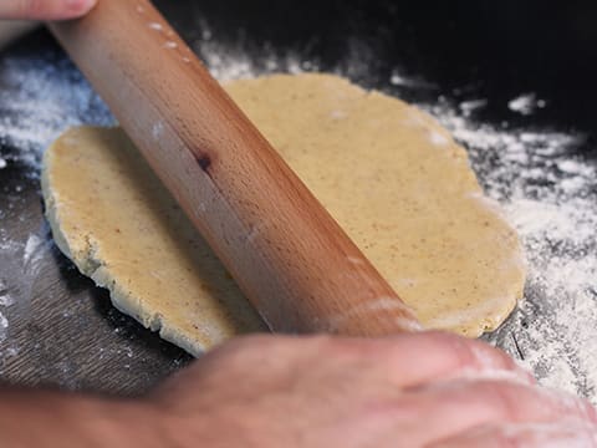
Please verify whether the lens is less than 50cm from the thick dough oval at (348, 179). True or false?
false

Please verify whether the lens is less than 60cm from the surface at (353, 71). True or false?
false

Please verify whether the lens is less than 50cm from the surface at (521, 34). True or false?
false

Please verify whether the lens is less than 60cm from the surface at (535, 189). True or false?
false

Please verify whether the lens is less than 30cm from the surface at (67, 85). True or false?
false

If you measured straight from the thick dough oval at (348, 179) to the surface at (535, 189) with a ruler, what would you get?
10.8cm or so.

